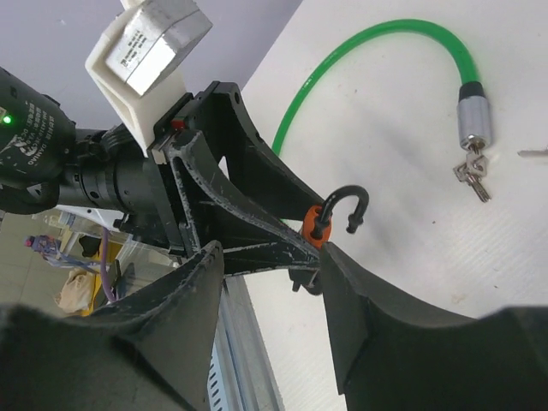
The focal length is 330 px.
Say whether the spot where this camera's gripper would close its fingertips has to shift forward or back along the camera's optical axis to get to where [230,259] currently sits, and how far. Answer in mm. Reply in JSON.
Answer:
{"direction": "forward", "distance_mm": 78}

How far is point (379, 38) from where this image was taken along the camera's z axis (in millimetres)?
402

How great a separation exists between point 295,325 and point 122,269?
646mm

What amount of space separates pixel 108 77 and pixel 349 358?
0.150m

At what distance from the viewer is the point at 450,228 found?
26.6 centimetres

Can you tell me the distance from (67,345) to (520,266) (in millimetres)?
265

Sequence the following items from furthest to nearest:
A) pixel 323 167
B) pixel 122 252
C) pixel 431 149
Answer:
pixel 122 252
pixel 323 167
pixel 431 149

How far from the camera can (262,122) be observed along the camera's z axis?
0.554m

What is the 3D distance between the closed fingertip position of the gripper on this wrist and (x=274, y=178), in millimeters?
101

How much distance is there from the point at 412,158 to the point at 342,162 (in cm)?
8.7

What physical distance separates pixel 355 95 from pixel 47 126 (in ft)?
1.073

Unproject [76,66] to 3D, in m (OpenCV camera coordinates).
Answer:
(-0.369, -0.263, 0.613)

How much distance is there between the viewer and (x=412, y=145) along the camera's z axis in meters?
0.319

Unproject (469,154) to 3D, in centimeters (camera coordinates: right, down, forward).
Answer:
(15.3, -4.2, 26.0)

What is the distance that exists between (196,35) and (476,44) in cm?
27.5

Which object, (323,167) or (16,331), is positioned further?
(323,167)

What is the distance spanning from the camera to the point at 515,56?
27.1cm

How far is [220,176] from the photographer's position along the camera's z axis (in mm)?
185

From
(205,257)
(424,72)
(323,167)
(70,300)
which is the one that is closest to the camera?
(205,257)

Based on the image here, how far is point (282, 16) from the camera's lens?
668 millimetres

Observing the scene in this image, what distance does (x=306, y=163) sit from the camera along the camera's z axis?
0.432 m

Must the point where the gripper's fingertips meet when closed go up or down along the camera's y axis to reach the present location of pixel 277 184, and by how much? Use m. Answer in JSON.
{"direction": "up", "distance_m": 0.035}

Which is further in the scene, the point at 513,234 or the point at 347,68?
the point at 347,68

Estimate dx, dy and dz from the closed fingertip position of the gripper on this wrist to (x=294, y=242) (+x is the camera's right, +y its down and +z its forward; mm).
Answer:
(14, 4, 62)

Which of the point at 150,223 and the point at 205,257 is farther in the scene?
the point at 150,223

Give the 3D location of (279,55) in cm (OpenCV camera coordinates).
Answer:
(0.8, -27.0, 58.6)

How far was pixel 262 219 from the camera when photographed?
19.9 cm
